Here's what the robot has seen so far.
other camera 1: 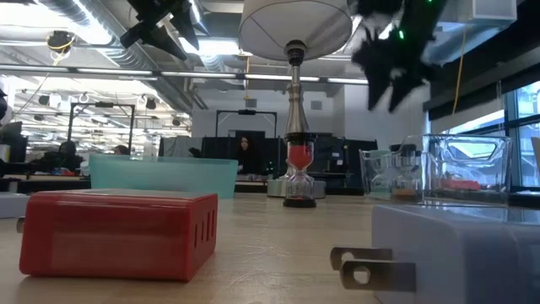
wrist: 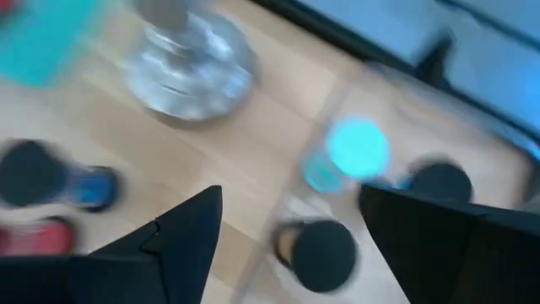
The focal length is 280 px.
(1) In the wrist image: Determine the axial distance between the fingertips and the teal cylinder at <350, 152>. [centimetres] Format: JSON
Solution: {"estimate_cm": 9}
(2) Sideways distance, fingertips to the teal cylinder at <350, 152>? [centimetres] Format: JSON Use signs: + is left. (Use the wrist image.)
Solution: {"left_cm": -5}
